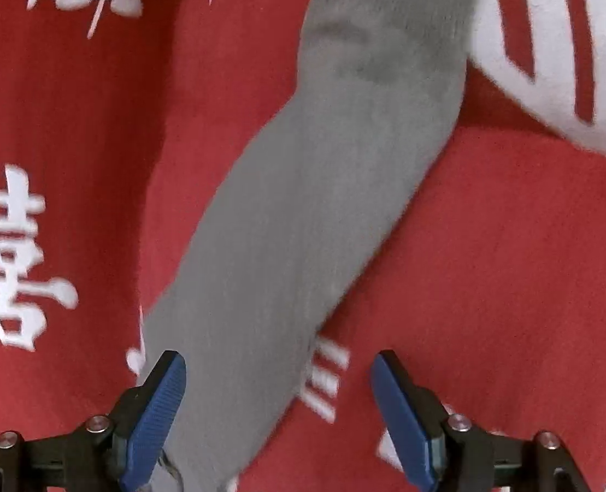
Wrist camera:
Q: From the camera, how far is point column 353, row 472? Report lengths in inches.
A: 4.3 inches
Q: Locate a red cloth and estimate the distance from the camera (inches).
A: column 532, row 308, 3.0 inches
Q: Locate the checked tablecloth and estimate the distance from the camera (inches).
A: There isn't a checked tablecloth in this view.
